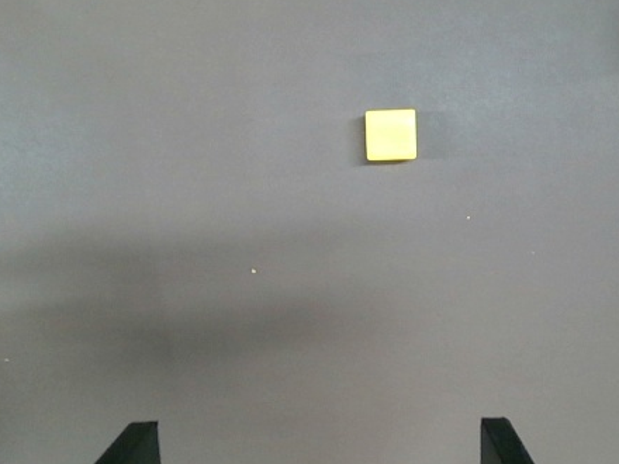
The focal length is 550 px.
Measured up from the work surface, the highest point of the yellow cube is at 45 millimetres.
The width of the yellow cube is 49 millimetres.
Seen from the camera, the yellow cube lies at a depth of 546 millimetres.
